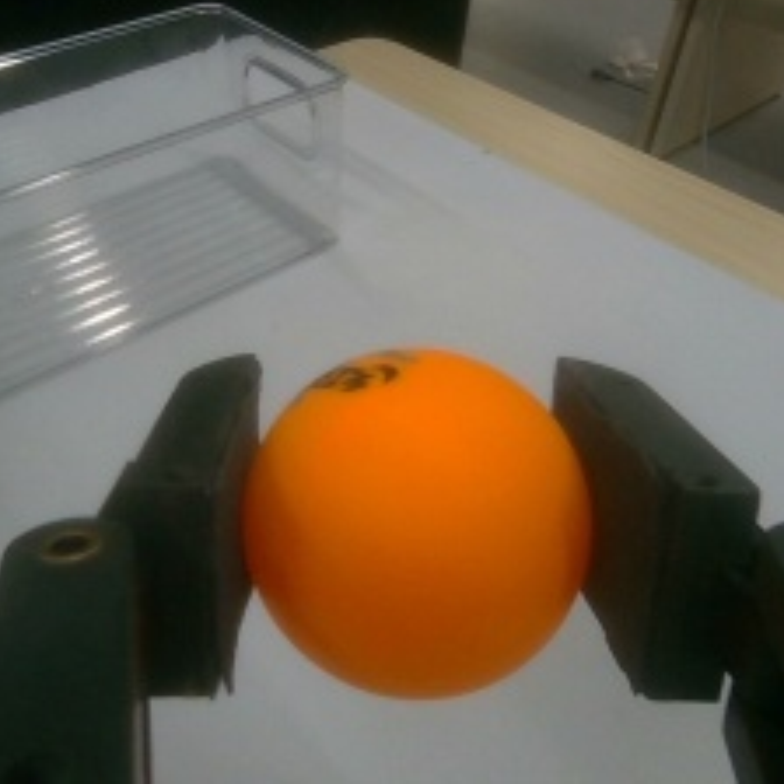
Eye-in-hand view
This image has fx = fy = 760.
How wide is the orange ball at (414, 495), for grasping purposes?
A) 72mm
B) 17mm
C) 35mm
C) 35mm
